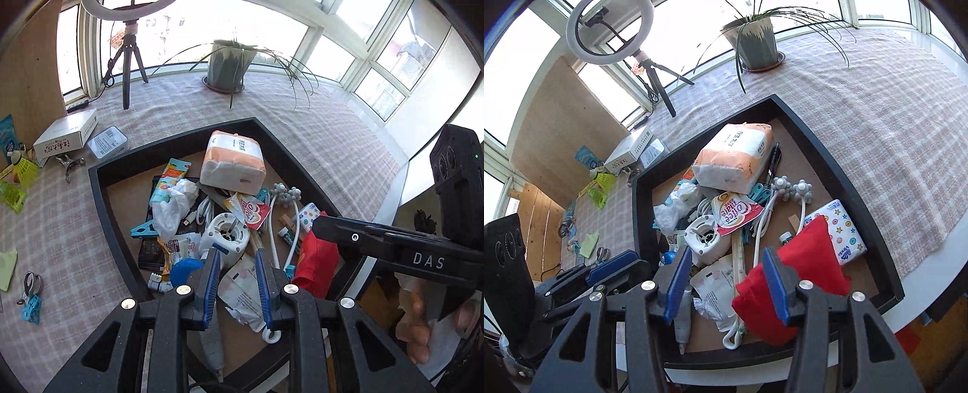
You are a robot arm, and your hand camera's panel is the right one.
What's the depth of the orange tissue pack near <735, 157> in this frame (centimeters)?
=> Roughly 21.8 centimeters.
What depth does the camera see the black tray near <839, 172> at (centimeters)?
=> Depth: 18.5 centimeters.
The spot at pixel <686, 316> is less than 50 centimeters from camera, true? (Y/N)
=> Y.
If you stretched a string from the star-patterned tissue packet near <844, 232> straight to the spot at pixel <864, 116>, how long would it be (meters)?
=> 0.223 meters
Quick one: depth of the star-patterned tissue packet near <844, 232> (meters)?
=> Somewhere near 0.175 meters.
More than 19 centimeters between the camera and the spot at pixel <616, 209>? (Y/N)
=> Y.
